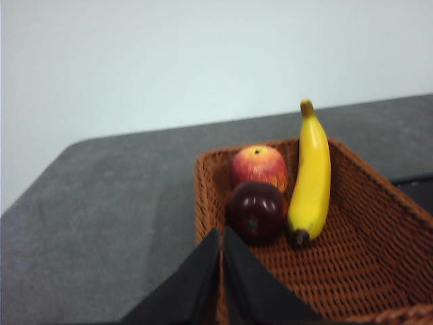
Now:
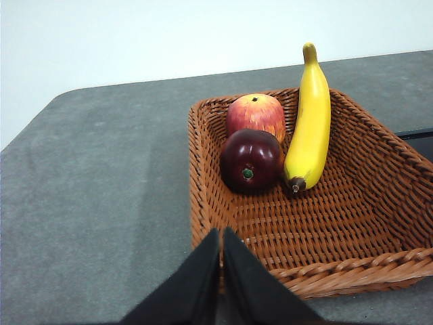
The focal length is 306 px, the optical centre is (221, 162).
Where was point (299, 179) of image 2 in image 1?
[302, 230]
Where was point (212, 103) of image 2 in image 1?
[216, 154]
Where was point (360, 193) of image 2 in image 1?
[363, 242]
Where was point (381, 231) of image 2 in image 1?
[386, 282]
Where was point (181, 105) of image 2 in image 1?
[187, 153]
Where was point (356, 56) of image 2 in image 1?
[354, 102]
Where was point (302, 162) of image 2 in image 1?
[304, 214]
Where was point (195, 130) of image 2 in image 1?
[200, 182]
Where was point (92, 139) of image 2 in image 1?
[101, 189]
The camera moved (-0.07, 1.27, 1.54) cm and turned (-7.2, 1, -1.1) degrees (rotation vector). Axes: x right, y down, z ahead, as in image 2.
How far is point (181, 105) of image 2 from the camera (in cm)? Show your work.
In image 1: (187, 153)
Lens distortion: small
With the camera's turn undone = (187, 153) rotated by (7.2, -1, 1.1) degrees = (182, 113)
Parallax in y = 113 - 105 = 8 px, too small to triangulate
Depth by eye ≈ 56.7 cm
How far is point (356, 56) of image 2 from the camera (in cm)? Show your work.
In image 1: (354, 102)
Lens distortion: small
With the camera's turn undone = (354, 102) rotated by (7.2, -1, 1.1) degrees = (353, 64)
Parallax in y = 64 - 56 = 8 px, too small to triangulate
Depth by eye ≈ 72.5 cm
